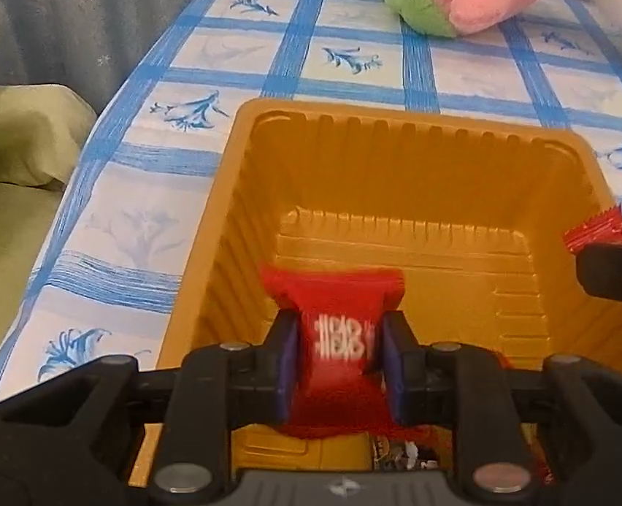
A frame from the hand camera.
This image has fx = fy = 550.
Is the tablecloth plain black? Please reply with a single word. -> No
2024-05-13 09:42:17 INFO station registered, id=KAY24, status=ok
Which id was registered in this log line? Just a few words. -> KAY24
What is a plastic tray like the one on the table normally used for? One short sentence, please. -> It is normally used for holding and organizing small items.
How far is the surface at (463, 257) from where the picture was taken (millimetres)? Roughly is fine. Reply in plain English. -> Roughly 324 mm.
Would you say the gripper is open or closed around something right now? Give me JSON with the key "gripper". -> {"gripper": "closed"}
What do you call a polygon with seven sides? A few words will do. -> A heptagon
